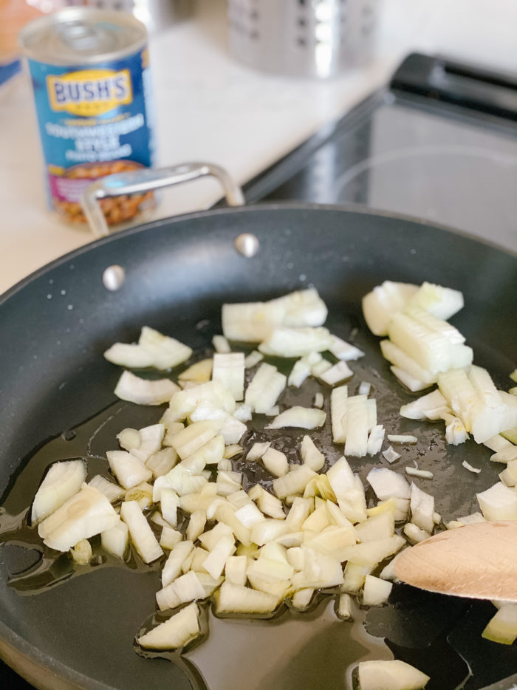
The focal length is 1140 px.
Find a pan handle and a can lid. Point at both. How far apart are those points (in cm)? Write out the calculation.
Pan handle: at (150, 185), depth ≈ 56.8 cm
Can lid: at (82, 36), depth ≈ 58.5 cm
Gap in the image plane ≈ 8.7 cm
Depth gap = 58.5 − 56.8 = 1.7 cm
Total distance = √(gap in the image plane² + depth gap²) = √(8.7² + 1.7²) = 8.9 cm
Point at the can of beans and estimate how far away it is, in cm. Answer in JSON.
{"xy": [90, 104], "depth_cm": 57.5}
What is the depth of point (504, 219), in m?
0.649
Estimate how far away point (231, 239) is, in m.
0.593
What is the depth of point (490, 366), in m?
0.558
